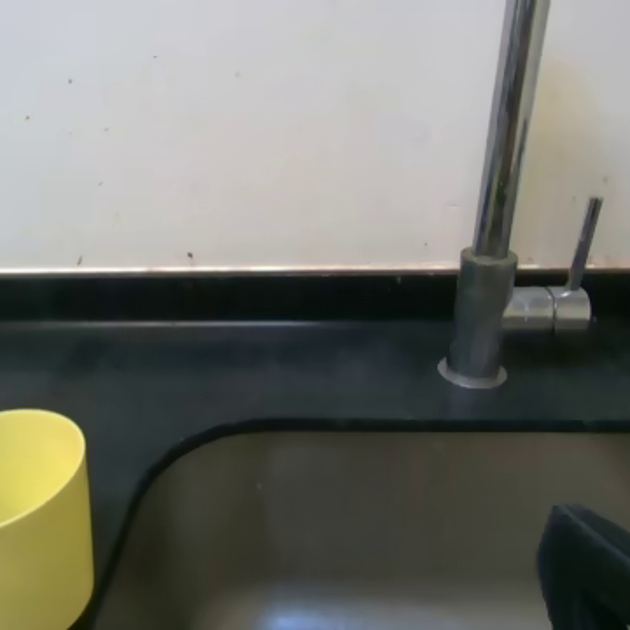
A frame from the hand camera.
Suppose the faucet was the goal and the gripper had been traveling to the right as the camera sees it. Has it stopped short or overshot?
Answer: stopped short
Is the yellow cup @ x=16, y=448 closer to the image's right edge than to its left edge?
Answer: no
Which side edge, left or right, would the faucet leave the frame through if it took the shortest horizontal path out?
Answer: right
Does the left side of the frame lie nearer to the yellow cup than the right side does?
Answer: yes
Someone says the faucet is farther from the camera than the yellow cup. Are they right?
Answer: yes
